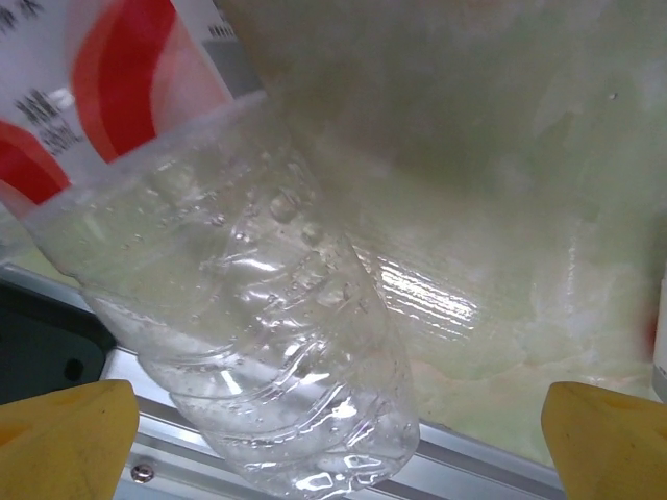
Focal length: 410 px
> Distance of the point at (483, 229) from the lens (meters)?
0.149
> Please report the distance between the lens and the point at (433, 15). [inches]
4.8
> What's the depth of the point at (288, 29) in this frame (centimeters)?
12.3
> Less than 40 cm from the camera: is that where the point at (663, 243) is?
Yes.
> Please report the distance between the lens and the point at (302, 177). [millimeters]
137
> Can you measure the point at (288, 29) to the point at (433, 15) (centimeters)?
4.4
